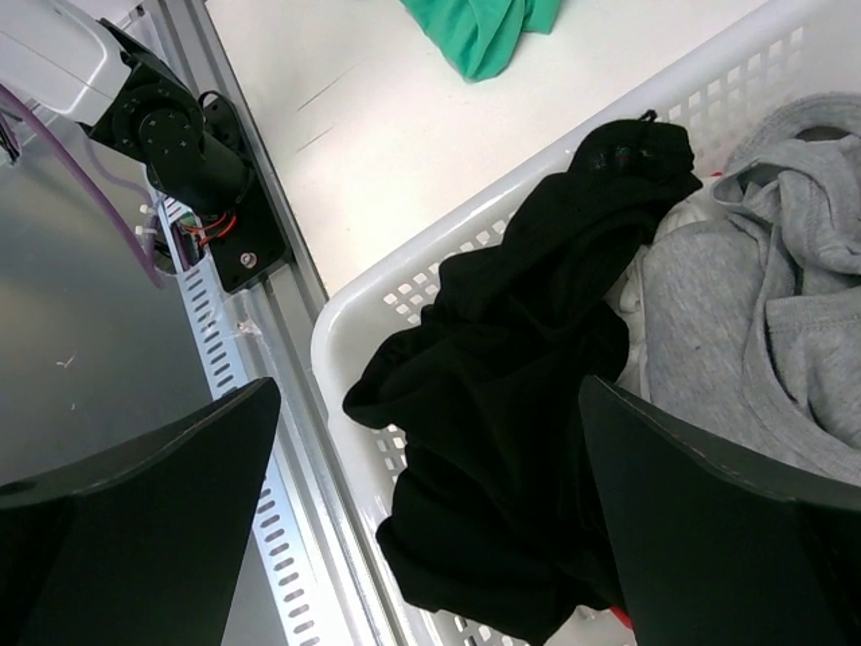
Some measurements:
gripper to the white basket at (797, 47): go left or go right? Right.
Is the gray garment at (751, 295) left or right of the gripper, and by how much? 5.3 inches right.
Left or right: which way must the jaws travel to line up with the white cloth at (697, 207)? Right.
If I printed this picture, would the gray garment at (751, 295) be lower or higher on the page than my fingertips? Higher.
